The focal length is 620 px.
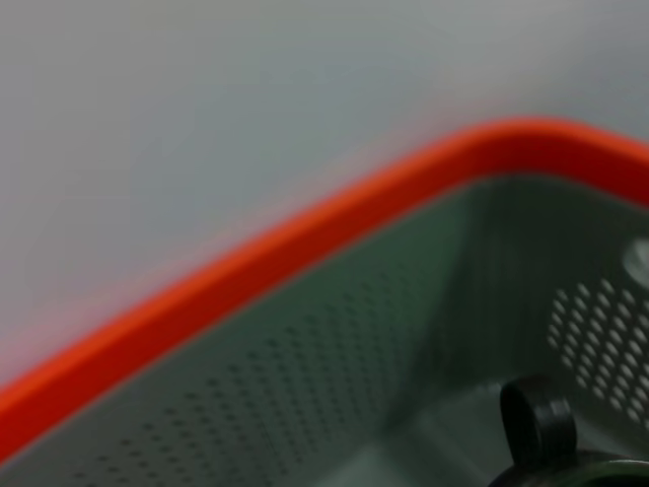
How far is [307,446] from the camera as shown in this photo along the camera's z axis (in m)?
0.333

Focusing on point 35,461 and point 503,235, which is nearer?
point 35,461

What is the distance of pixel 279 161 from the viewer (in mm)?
234

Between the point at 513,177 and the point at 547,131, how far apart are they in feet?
0.080

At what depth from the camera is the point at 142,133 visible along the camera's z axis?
0.198 m

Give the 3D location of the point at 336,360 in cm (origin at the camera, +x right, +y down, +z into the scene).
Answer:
(0.9, 5.6, 30.4)

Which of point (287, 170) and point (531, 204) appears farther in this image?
point (531, 204)

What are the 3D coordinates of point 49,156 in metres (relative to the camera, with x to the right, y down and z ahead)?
(-0.081, -0.027, 0.187)

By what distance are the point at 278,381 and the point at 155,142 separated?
134 mm

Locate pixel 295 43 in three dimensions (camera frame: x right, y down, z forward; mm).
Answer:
(-8, -69, 210)

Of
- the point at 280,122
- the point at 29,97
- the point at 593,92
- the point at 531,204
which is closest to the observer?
the point at 29,97

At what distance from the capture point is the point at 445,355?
359 millimetres

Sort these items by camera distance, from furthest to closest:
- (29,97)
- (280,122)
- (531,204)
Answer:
1. (531,204)
2. (280,122)
3. (29,97)

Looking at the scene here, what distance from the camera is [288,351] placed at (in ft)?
0.917

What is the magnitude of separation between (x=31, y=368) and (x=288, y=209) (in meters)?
0.111

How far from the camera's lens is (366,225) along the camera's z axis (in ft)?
0.861

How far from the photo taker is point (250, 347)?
26.5cm

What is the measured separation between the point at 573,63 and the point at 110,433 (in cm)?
26.7

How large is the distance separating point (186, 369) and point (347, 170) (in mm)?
105

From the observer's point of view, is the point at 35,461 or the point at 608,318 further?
the point at 608,318

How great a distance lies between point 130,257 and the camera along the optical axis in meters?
0.221

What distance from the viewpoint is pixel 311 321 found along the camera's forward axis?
0.277 metres

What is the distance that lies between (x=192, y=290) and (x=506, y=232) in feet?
0.505
